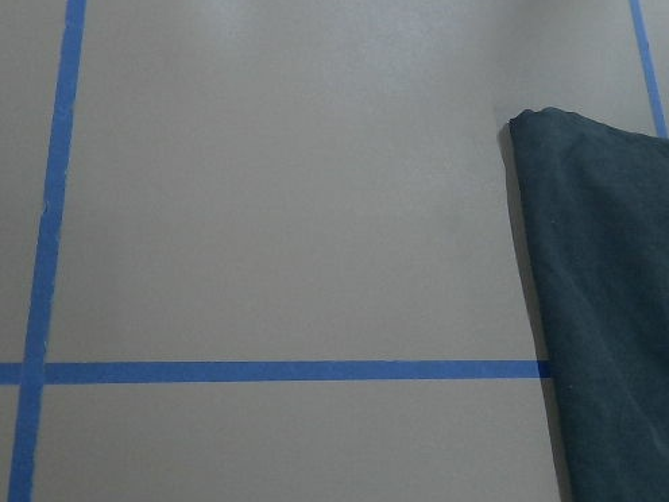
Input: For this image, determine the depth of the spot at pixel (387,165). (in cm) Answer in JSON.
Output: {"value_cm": 37.8}
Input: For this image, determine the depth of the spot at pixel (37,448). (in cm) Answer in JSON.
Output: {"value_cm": 28.9}
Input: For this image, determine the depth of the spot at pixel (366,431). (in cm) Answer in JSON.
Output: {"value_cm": 33.2}
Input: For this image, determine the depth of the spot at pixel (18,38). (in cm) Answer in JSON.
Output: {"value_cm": 33.6}
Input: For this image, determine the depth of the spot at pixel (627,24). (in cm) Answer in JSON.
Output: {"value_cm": 47.0}
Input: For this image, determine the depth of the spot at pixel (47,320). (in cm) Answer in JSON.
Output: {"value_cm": 30.4}
